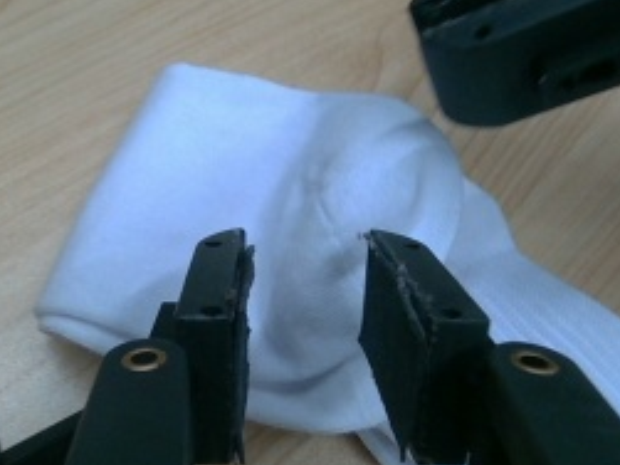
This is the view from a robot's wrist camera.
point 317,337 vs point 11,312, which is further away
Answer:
Point 11,312
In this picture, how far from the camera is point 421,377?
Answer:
0.074 metres
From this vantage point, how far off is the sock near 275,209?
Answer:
0.121 metres
